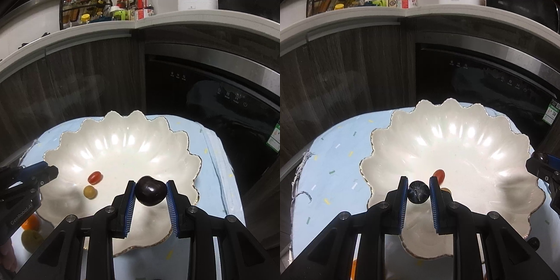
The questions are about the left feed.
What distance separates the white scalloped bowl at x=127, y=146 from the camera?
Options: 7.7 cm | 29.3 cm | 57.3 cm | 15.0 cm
29.3 cm
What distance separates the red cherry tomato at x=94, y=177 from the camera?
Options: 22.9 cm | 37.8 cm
22.9 cm
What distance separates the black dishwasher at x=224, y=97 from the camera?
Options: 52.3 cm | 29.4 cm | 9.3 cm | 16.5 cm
29.4 cm
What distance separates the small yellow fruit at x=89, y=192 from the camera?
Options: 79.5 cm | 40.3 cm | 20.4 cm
20.4 cm
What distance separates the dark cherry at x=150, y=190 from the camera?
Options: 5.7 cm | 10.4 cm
10.4 cm
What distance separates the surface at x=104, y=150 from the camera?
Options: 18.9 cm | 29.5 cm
29.5 cm
